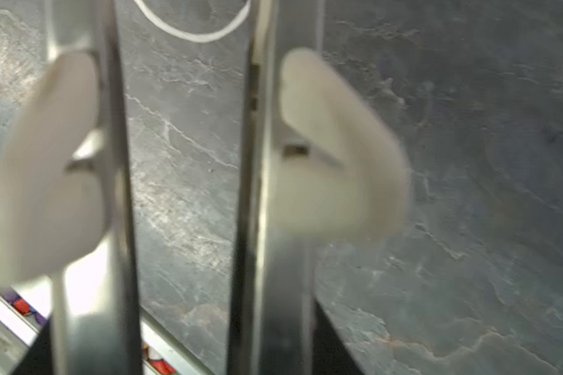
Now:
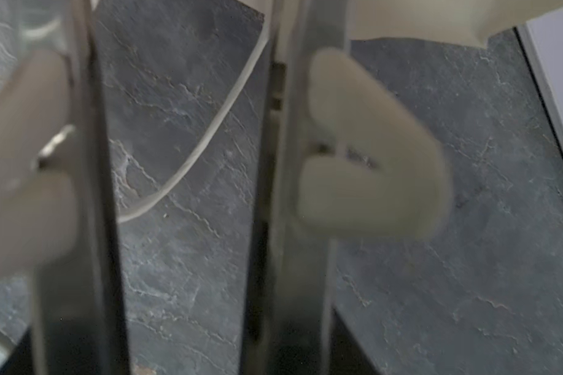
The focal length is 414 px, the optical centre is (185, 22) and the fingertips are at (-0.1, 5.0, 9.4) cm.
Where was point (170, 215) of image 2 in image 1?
[215, 169]
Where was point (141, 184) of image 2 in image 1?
[182, 144]
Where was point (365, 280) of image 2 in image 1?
[446, 228]
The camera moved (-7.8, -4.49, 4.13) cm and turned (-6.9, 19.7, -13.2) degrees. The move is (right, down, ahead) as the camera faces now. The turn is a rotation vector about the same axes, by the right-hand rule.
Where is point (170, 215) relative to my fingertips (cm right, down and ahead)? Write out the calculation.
Same point in image 1: (215, 169)
Lens distortion: small
Corrected for the turn = (215, 169) rotated by (6.9, -19.7, 13.2) degrees = (43, 107)
Disparity in x = 43 - 170 = -127 px
Pixels from centre = 43 - 185 = -142 px
Depth = (focal length * move right - pixels from centre * move ahead) / disparity = (414 * (-7.8) - (-142) * 4.13) / (-127) = (-3229.2 - (-586.46)) / (-127) = -2642.74 / (-127) = 20.8 cm
Right of the camera: about -0.7 cm
Down from the camera: about 9.1 cm
Offset = (right, down, depth) - fingertips = (-0.7, 9.1, 20.8) - (-0.1, 5.0, 9.4) = (-0.6, 4.1, 11.4) cm
Between the fingers? no
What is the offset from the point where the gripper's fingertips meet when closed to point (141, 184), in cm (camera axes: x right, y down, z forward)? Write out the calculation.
Same point in image 1: (182, 144)
Lens distortion: small
Corrected for the turn = (182, 144) rotated by (6.9, -19.7, 13.2) degrees = (12, 77)
Disparity in x = 12 - 141 = -129 px
Pixels from centre = 12 - 185 = -173 px
Depth = (focal length * move right - pixels from centre * move ahead) / disparity = (414 * (-7.8) - (-173) * 4.13) / (-129) = (-3229.2 - (-714.49)) / (-129) = -2514.71 / (-129) = 19.5 cm
Right of the camera: about -2.1 cm
Down from the camera: about 7.2 cm
Offset = (right, down, depth) - fingertips = (-2.1, 7.2, 19.5) - (-0.1, 5.0, 9.4) = (-2.0, 2.2, 10.1) cm
Between the fingers? no
